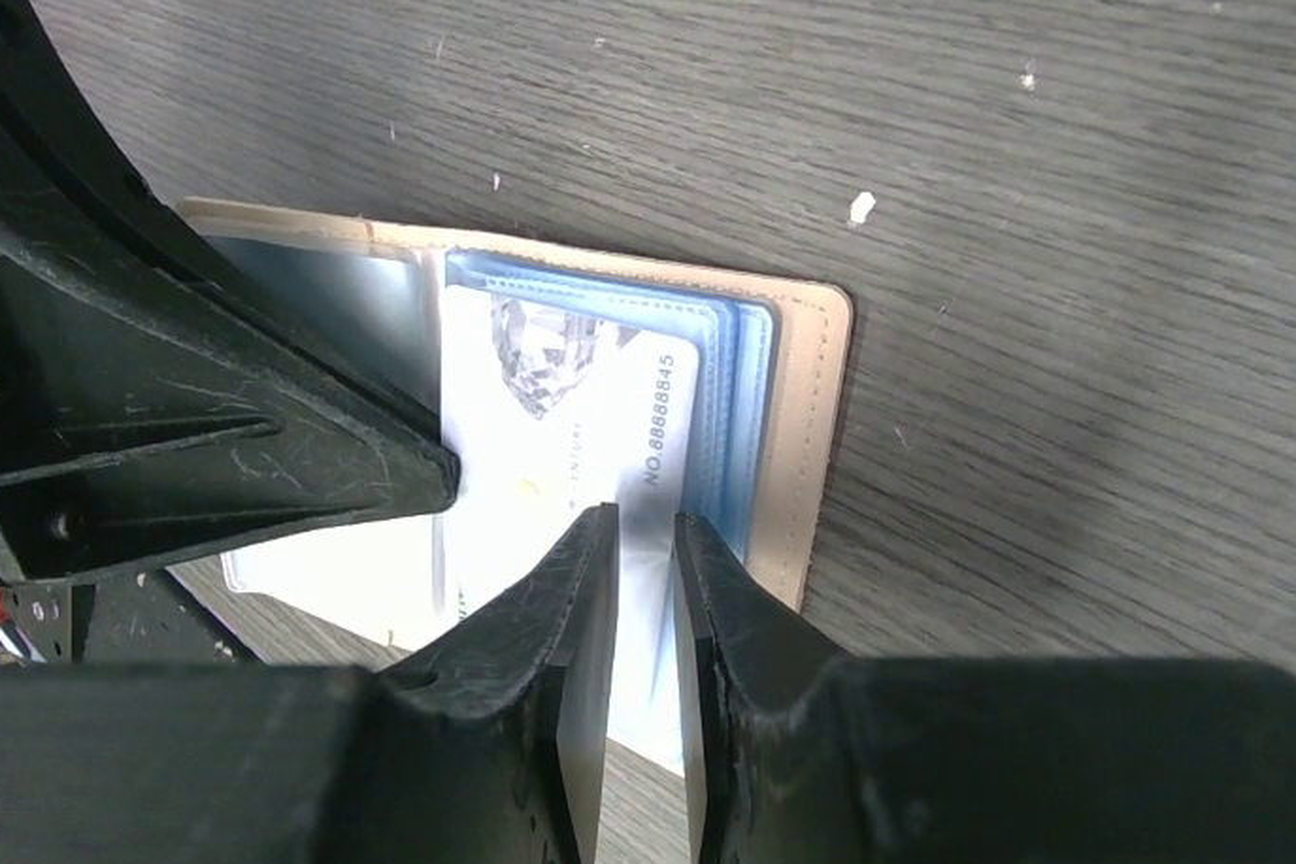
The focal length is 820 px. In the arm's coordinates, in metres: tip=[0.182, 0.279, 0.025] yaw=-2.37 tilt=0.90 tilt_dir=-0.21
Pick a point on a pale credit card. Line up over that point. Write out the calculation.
Pale credit card: at (564, 383)
Going straight down, the gripper lands at: (650, 526)
Gap right in the picture ≈ -0.017 m
Gap up in the picture ≈ 0.025 m
Picture right, in the arm's axes = (cos(yaw), sin(yaw)) = (cos(-2.37), sin(-2.37)) = (-0.717, -0.697)
Picture up, in the arm's axes = (-sin(yaw), cos(yaw)) = (0.697, -0.717)
Move = gap right × picture right + gap up × picture up = -0.017 × (-0.717, -0.697) + 0.025 × (0.697, -0.717) = (0.030, -0.006) m
Goal = tip + move = (0.182, 0.279) + (0.030, -0.006) = (0.212, 0.273) m
Distance to move = √(0.030² + (-0.006)²) = 0.031 m
Lined up before moving (within 0.02 m)? 0.031 ≥ 0.02, so no
